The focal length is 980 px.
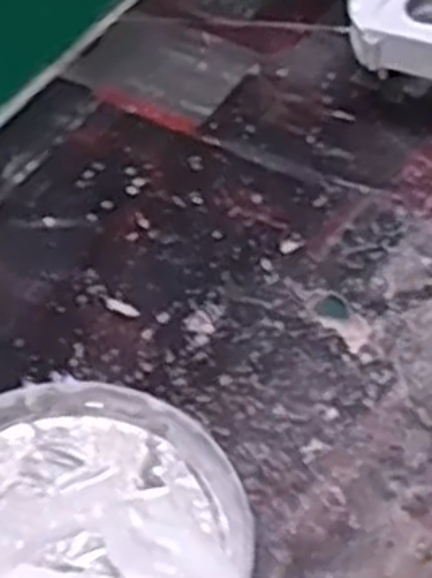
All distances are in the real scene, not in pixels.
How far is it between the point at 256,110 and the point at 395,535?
219 mm

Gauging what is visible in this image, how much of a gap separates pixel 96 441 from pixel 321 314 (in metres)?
0.099

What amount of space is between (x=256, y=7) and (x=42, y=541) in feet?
0.987

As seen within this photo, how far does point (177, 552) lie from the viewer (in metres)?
0.319

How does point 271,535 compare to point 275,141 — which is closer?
point 271,535

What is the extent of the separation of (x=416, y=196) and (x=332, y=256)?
0.161 feet

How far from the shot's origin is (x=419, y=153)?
0.435 m

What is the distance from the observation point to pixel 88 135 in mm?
458

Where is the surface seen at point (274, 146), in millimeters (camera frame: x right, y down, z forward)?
(26, -63, 444)

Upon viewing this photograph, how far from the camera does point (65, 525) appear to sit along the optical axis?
0.329 meters

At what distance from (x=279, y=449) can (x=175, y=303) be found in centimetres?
7.9

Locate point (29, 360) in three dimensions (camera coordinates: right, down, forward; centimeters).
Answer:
(-7.1, 2.7, 37.9)

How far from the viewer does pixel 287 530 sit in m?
0.325

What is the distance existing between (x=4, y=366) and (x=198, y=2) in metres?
0.231

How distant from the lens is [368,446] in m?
0.343

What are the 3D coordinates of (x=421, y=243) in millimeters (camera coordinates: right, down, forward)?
(83, -18, 399)

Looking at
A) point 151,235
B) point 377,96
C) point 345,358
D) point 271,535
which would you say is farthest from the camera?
point 377,96

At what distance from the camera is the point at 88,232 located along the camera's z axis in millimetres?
420

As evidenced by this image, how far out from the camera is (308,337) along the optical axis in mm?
375

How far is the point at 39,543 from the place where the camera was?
327 mm

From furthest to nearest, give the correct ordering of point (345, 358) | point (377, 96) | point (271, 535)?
point (377, 96), point (345, 358), point (271, 535)

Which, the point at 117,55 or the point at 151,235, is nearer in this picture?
the point at 151,235

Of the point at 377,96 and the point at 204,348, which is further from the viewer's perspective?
the point at 377,96
